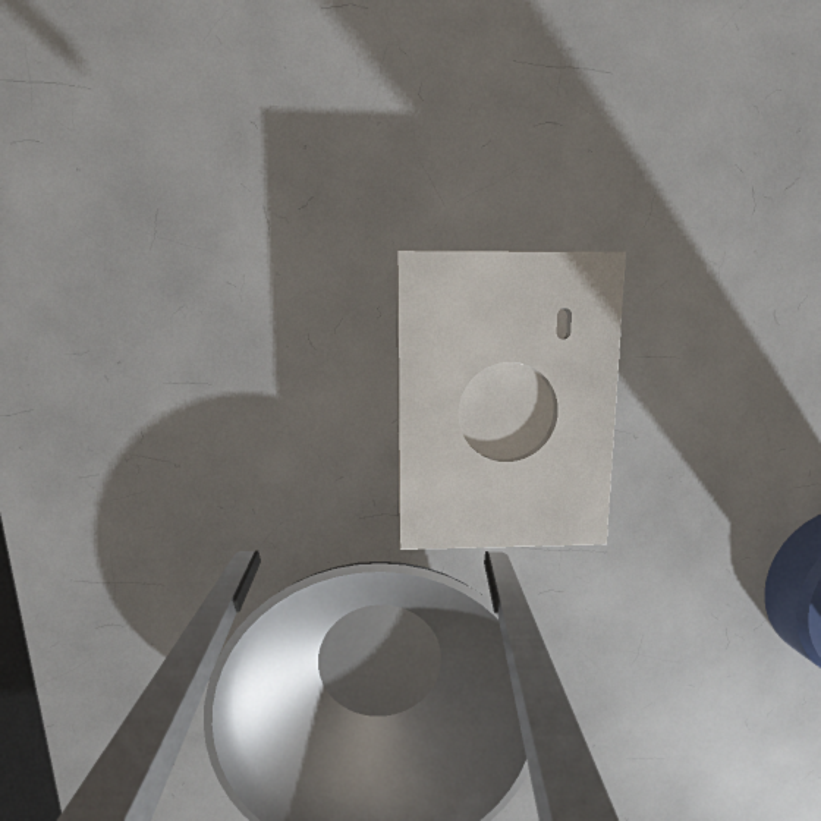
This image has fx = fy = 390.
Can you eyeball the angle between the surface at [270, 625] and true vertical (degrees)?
44
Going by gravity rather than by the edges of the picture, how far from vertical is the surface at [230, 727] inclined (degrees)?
35
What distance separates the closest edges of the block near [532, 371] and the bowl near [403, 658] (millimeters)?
6
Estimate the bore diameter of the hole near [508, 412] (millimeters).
41
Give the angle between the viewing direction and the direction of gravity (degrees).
8
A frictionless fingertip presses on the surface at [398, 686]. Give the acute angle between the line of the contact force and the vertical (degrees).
0
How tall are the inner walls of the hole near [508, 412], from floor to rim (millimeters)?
5
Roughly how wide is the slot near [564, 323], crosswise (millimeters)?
6
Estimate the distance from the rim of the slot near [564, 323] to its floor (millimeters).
4
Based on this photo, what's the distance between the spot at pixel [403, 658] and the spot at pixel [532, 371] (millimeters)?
162
